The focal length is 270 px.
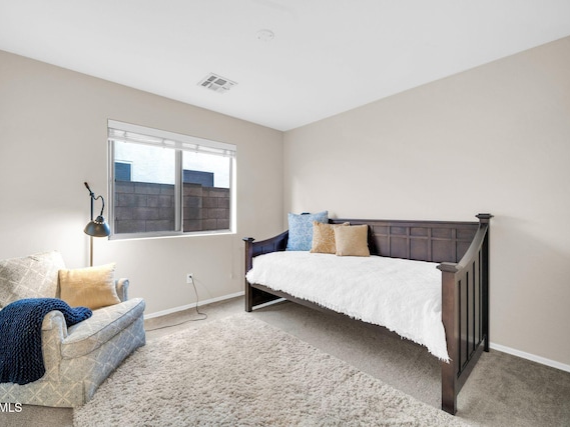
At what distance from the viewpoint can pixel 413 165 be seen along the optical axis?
2.87 meters

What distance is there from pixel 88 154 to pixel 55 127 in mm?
315

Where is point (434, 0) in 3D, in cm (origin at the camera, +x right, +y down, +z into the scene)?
(89, -127, 169)

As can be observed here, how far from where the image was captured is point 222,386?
1.75 m

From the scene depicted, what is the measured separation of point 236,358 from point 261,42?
240cm

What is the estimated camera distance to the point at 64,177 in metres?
2.33

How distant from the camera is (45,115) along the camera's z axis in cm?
224

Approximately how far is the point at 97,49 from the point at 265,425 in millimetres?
2839

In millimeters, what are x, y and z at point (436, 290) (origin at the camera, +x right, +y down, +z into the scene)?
(973, 499, 1834)

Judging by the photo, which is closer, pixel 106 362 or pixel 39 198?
pixel 106 362

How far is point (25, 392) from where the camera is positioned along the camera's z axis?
1498mm

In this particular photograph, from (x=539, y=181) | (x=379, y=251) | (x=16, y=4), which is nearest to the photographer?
(x=16, y=4)

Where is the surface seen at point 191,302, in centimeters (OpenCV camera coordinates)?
(-110, 104, 316)

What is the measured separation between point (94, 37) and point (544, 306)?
12.7 ft

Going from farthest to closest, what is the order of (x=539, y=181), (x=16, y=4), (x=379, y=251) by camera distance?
(x=379, y=251) → (x=539, y=181) → (x=16, y=4)

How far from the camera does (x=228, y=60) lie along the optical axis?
2.27m

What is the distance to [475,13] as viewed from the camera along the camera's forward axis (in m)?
1.81

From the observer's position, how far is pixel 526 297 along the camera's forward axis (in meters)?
2.22

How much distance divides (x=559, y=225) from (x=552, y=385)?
1087mm

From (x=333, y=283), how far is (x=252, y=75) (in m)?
2.00

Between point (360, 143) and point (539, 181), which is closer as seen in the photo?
point (539, 181)

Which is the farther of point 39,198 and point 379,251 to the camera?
point 379,251

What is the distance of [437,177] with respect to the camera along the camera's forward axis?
271 centimetres
